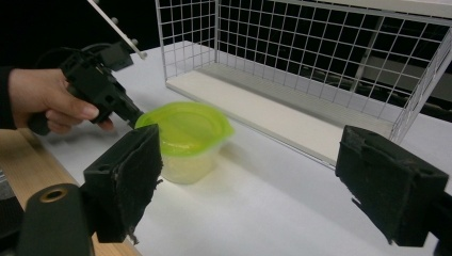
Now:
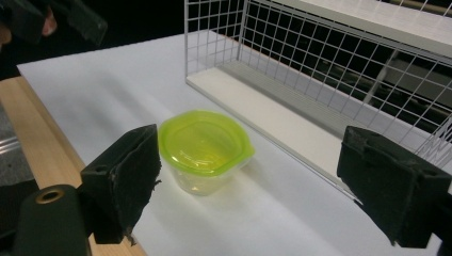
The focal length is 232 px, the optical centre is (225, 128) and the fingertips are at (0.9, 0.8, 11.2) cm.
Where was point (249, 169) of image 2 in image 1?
[234, 155]
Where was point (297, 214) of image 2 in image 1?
[286, 192]
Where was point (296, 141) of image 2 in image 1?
[279, 125]
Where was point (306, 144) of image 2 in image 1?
[288, 127]
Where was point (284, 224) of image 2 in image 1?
[273, 202]
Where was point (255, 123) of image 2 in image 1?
[236, 113]
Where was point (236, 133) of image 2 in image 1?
[215, 119]
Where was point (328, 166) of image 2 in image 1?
[311, 144]
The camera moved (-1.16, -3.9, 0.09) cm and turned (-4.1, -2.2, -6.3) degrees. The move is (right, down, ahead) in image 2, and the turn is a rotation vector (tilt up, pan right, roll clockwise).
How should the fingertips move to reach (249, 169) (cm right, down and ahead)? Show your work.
In image 1: (234, 155)
Lens distortion: small
With the camera's turn undone = (234, 155) rotated by (4.1, 2.2, 6.3) degrees = (241, 140)
Shift in y = 140 − 169 = -29 px
Pixels from centre = 140 − 128 = 12 px
Depth = (focal length × move down − pixels from centre × move ahead) ÷ shift = (232 × (-3.9) − 12 × 0.09) ÷ (-29) = (-904.8 − 1.08) ÷ (-29) = -905.88 ÷ (-29) = 31.2 cm
Right of the camera ≈ 3.4 cm
Down from the camera ≈ 5.4 cm
From the fingertips = (right, down, depth) − fingertips = (3.4, 5.4, 31.2) − (0.9, 0.8, 11.2) = (2.5, 4.6, 20.0) cm
Is that point where the fingertips would close? no
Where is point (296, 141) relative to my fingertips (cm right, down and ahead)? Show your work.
In image 1: (279, 125)
Lens distortion: small
With the camera's turn undone = (279, 125) rotated by (4.1, 2.2, 6.3) degrees = (290, 115)
Shift in y = 115 − 141 = -26 px
Pixels from centre = 115 − 128 = -13 px
Depth = (focal length × move down − pixels from centre × move ahead) ÷ shift = (232 × (-3.9) − (-13) × 0.09) ÷ (-26) = (-904.8 − (-1.17)) ÷ (-26) = -903.63 ÷ (-26) = 34.8 cm
Right of the camera ≈ 10.8 cm
Down from the camera ≈ 1.9 cm
From the fingertips = (right, down, depth) − fingertips = (10.8, 1.9, 34.8) − (0.9, 0.8, 11.2) = (9.9, 1.1, 23.6) cm
Is that point where the fingertips would close? no
